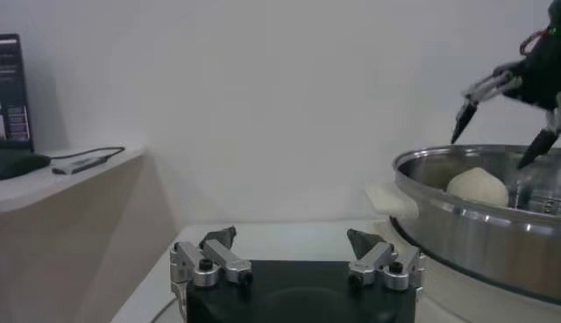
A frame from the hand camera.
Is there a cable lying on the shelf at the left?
Yes, a dark cable lies on the shelf at the left.
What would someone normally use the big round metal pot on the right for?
It is normally used for cooking or steaming food.
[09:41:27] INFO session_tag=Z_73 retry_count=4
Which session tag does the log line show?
Z_73
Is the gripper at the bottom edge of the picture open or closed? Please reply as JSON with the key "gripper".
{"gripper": "open"}
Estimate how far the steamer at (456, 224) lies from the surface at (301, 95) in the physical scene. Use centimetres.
45.2 cm
